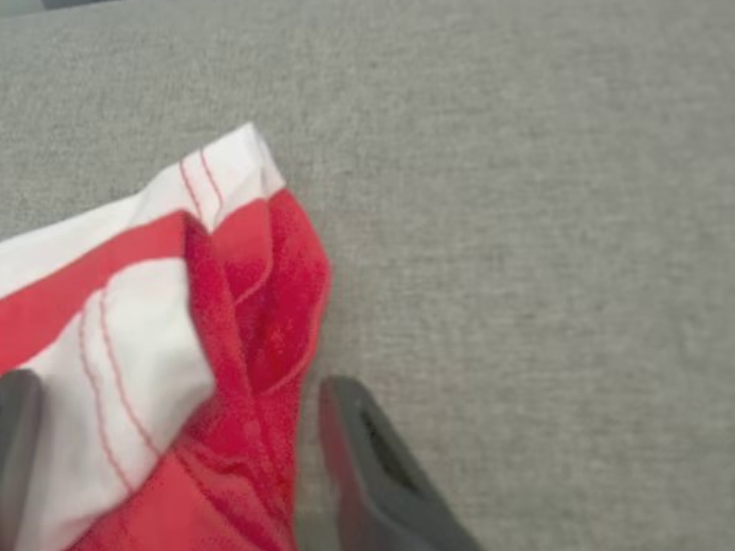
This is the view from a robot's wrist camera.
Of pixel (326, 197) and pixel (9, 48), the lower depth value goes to pixel (326, 197).
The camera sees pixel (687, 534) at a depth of 124 mm.
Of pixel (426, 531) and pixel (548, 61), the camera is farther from pixel (548, 61).
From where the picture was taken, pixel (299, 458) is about 127 mm away.
